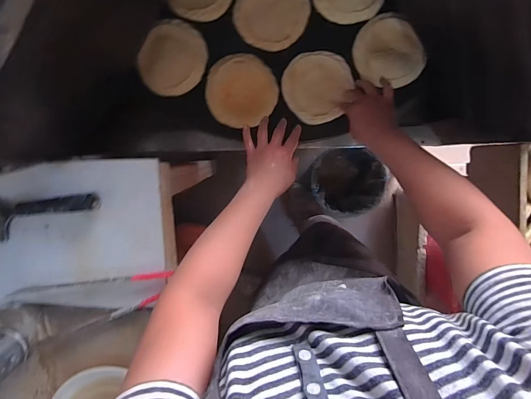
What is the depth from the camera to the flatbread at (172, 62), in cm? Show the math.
Edges: (172, 19), (172, 96)
True span parallel to the image plane ≈ 13.9 cm
Apparent span = 96 − 19 = 77 px
Focal length ≈ 340 px
Depth = focal length × true span / apparent span = 340 × 13.9 / 77 = 61.4 cm
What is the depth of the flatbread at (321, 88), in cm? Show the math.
Edges: (317, 51), (317, 125)
True span parallel to the image plane ≈ 14.1 cm
Apparent span = 125 − 51 = 74 px
Depth = focal length × true span / apparent span = 340 × 14.1 / 74 = 64.8 cm
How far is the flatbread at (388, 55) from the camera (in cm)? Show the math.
Edges: (393, 12), (394, 88)
True span parallel to the image plane ≈ 14.1 cm
Apparent span = √((394 − 393)² + (88 − 12)²) = 76 px
Depth = focal length × true span / apparent span = 340 × 14.1 / 76 = 63.1 cm
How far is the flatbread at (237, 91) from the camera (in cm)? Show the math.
Edges: (241, 53), (241, 128)
True span parallel to the image plane ≈ 14.1 cm
Apparent span = 128 − 53 = 75 px
Depth = focal length × true span / apparent span = 340 × 14.1 / 75 = 63.9 cm
